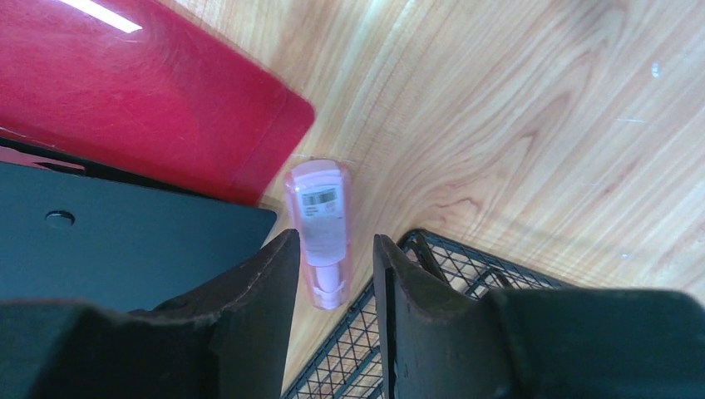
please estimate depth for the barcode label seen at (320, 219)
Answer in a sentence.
The barcode label seen at (320, 219) lies at roughly 14.9 cm from the camera.

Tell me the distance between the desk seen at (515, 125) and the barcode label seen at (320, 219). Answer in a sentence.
Taking depth into account, the desk seen at (515, 125) and the barcode label seen at (320, 219) are 9.5 cm apart.

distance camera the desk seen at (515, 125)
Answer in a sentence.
The distance between the lens and the desk seen at (515, 125) is 15.6 cm.

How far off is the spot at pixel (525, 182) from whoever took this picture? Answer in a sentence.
The spot at pixel (525, 182) lies at roughly 17.6 cm from the camera.

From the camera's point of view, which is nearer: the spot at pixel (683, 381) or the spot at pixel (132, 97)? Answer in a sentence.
Of the spot at pixel (683, 381) and the spot at pixel (132, 97), the camera is closer to the spot at pixel (683, 381).

